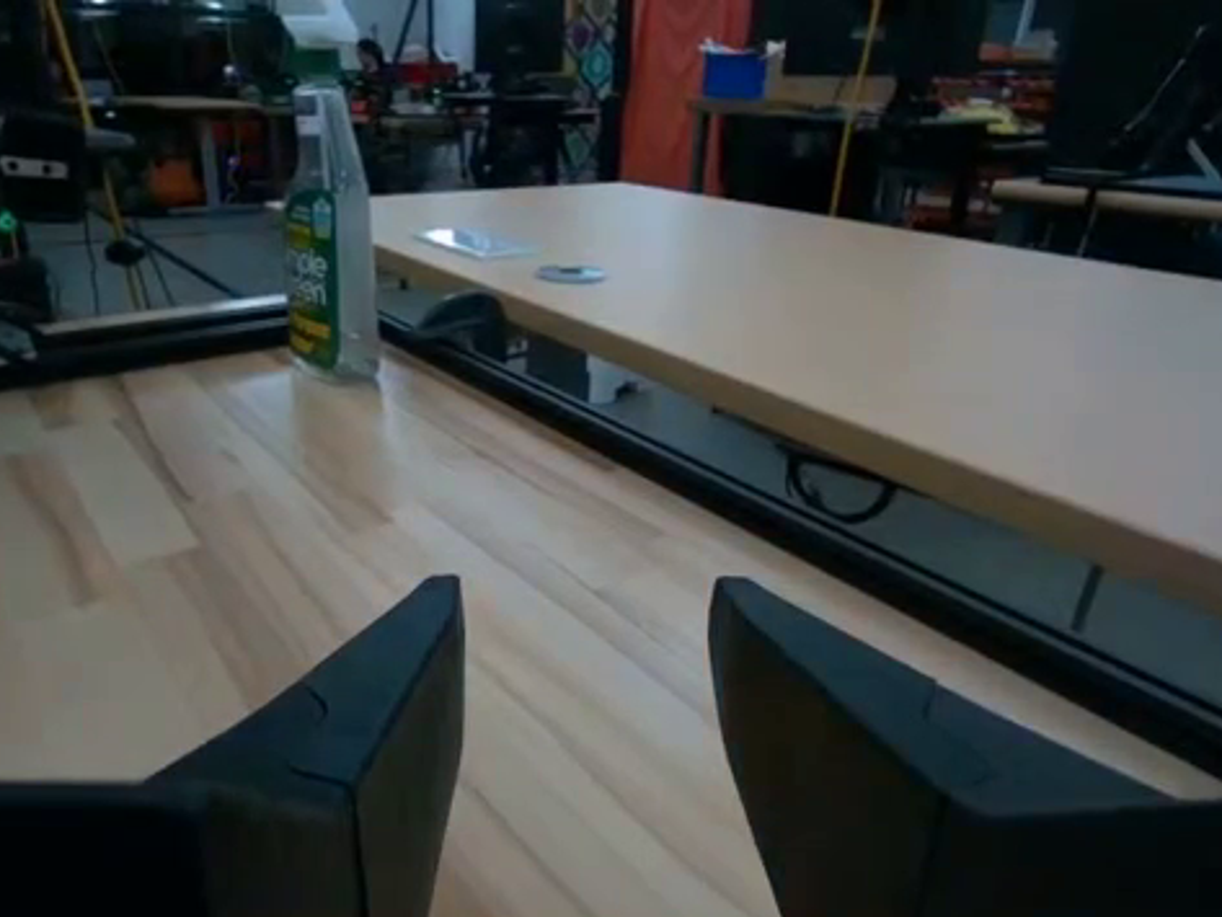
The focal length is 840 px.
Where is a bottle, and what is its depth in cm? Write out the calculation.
Location: (326, 202)
Edges: (319, 78), (337, 377)
Size in pixels = sqrt((337 - 319)^2 + (377 - 78)^2) = 300 px
Real size ≈ 21.3 cm
Depth = focal length * real size / size in pixels = 840 * 21.3 / 300 = 59.6 cm
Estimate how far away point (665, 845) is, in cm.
26.9
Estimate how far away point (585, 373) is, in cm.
68.0
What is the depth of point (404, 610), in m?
0.094
